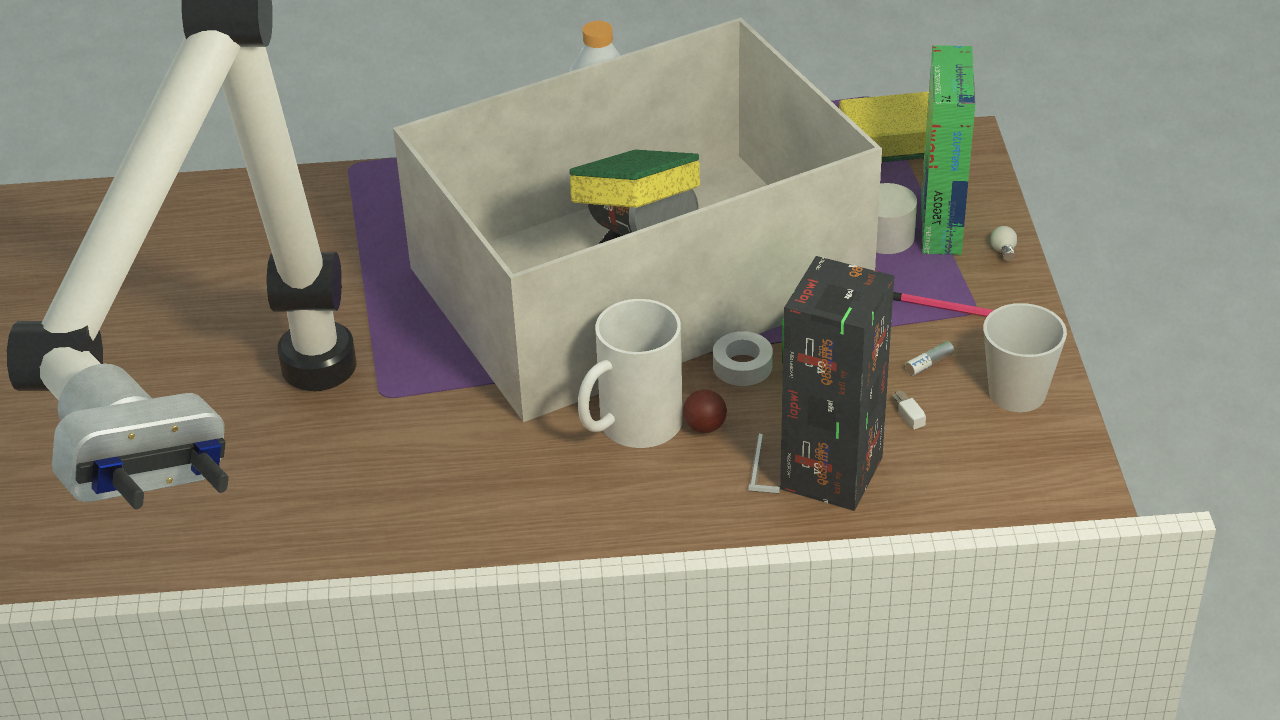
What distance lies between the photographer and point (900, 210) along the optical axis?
2.10 meters

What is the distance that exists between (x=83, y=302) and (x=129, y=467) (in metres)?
0.17

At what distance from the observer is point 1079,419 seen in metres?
1.94

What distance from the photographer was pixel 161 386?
201.0 cm

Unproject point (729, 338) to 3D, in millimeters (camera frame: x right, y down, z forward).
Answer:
(84, -20, 2007)

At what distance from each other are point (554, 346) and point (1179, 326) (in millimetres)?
1365

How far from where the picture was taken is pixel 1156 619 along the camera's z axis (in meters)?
1.73

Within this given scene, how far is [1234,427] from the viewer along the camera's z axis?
2841mm

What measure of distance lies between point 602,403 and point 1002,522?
1.213ft

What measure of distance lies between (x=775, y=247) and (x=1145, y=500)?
38.13 inches

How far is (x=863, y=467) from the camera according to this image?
6.065 feet

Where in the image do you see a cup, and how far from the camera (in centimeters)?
[1022,354], 189.4 centimeters

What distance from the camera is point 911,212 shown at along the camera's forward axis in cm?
210.4

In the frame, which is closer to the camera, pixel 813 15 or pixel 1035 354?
pixel 1035 354

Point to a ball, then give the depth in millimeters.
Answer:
[704,411], 1914 millimeters

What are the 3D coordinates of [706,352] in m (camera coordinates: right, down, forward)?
(0.063, -0.007, 2.020)

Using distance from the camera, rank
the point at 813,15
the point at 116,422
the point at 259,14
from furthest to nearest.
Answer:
the point at 813,15 → the point at 259,14 → the point at 116,422

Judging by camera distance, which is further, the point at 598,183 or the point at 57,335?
the point at 598,183

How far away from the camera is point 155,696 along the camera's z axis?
1.69m
